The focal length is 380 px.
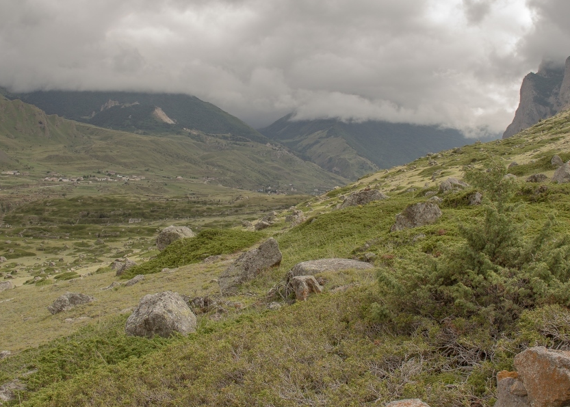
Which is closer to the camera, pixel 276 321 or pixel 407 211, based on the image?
pixel 276 321

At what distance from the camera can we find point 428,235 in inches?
714

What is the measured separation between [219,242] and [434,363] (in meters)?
26.6

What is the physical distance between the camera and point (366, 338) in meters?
9.08

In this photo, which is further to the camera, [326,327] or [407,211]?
[407,211]

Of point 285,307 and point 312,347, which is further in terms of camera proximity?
point 285,307

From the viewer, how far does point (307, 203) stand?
249 ft

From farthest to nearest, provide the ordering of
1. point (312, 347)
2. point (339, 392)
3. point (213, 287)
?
point (213, 287)
point (312, 347)
point (339, 392)

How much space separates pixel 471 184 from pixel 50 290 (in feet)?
110

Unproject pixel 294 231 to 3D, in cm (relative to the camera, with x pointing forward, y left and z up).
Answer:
(3040, -77, -228)

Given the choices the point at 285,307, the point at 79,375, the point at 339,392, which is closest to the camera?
the point at 339,392

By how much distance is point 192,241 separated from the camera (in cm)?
3465

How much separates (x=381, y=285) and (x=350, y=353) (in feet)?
7.94

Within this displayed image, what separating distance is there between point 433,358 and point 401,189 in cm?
4530

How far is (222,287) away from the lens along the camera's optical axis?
19056mm

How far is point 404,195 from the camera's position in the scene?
37.1 metres

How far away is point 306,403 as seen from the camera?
6.96 metres

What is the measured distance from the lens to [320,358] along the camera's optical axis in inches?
339

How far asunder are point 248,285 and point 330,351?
10.3 metres

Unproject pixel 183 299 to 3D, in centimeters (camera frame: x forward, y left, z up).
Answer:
(1587, 426, -403)

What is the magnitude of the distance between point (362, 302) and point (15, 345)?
1575 cm

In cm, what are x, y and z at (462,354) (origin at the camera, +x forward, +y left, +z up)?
(752, -354, -302)

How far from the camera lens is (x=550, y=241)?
10.1 meters
